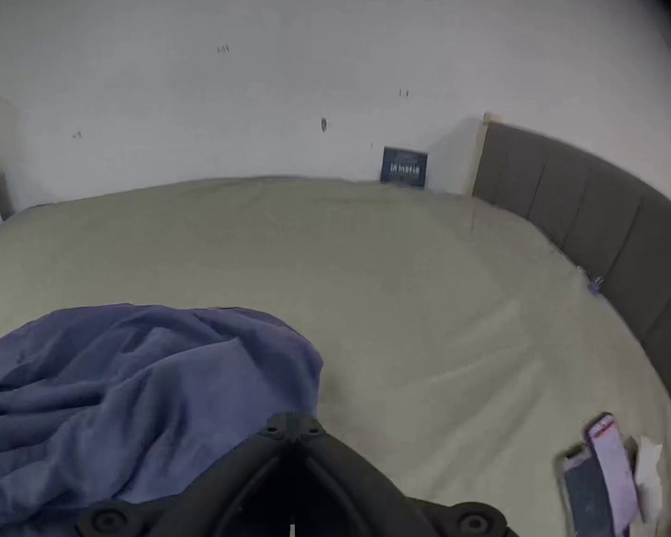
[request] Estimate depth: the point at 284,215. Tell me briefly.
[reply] The camera is 19.8 in from the point at 284,215.
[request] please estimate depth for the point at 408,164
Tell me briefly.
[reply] About 36.4 in.
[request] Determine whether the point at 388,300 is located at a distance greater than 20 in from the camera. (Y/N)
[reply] N
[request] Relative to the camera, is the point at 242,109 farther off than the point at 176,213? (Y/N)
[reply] Y
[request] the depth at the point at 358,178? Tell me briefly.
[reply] About 36.8 in from the camera.
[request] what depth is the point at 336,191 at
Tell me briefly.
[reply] Maybe 26.8 in.
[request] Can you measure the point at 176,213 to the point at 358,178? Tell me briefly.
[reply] ~25.4 in
